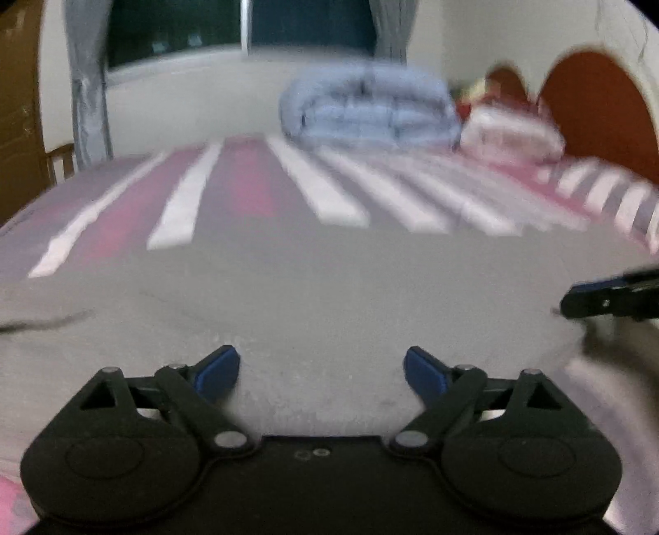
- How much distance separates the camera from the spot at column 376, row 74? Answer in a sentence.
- In this image, the depth of the spot at column 376, row 74 is roughly 70.1 centimeters.
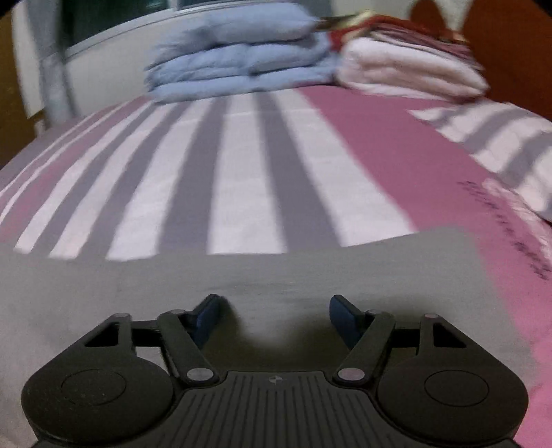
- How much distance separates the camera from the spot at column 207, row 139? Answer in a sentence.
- In this image, the depth of the spot at column 207, row 139 is roughly 33.9 centimeters.
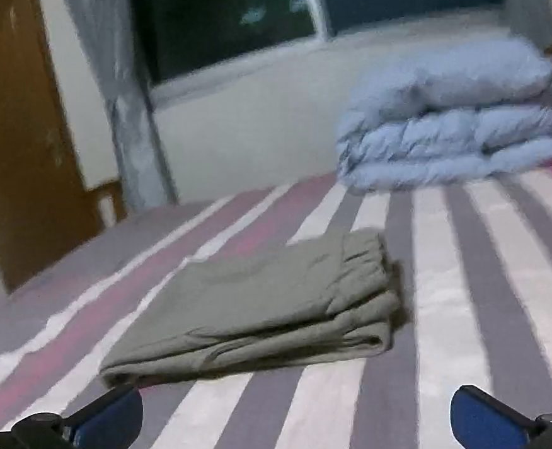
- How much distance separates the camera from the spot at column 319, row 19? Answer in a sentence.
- In this image, the depth of the spot at column 319, row 19 is roughly 178.0 centimeters.
